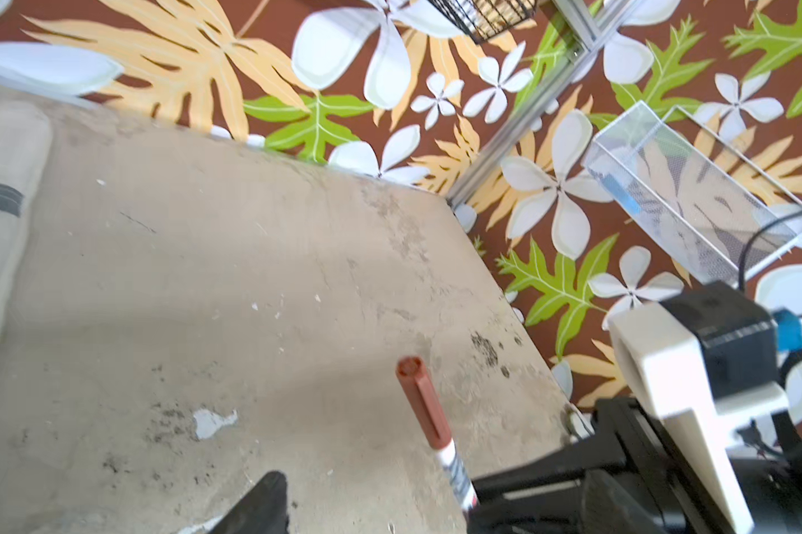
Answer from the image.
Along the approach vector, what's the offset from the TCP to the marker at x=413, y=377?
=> about 56 mm
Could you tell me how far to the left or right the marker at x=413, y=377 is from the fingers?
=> 9 mm to the left
